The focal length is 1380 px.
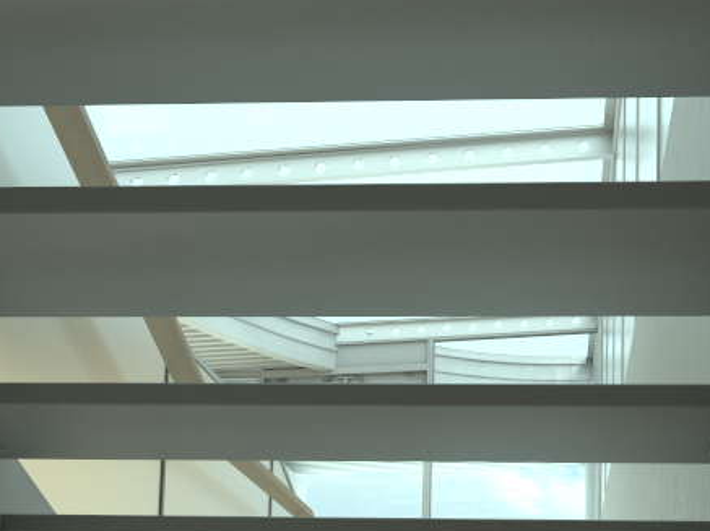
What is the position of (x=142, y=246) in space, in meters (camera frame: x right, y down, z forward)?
(-0.32, -0.02, 2.17)

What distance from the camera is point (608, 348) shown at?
480 inches

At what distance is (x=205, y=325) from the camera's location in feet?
47.3

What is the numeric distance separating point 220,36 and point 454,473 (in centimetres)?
1417

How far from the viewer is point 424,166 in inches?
451

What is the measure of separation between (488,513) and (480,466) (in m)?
0.56

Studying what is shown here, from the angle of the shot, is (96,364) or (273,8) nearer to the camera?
(273,8)

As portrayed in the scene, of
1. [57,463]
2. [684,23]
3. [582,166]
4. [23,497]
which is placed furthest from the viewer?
[582,166]

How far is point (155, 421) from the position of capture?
2579mm

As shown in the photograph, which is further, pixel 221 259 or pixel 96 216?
pixel 221 259

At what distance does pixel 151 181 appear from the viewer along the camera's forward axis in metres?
11.8

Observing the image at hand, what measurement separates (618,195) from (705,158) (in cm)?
154

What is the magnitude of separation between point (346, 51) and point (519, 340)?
14441mm

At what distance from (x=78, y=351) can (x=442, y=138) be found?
26.5 ft

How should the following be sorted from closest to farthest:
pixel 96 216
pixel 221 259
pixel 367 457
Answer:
pixel 96 216 → pixel 221 259 → pixel 367 457

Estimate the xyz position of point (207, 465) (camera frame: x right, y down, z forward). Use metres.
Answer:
(-0.50, 0.67, 4.69)

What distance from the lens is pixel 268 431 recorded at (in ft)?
8.60

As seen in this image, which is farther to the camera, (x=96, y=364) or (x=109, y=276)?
(x=96, y=364)

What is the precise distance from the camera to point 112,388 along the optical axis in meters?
2.48

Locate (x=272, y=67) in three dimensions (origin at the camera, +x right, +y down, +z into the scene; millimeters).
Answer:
(-107, -252, 1961)

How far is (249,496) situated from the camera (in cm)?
528

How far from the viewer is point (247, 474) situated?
4868 millimetres

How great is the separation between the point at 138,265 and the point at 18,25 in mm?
471
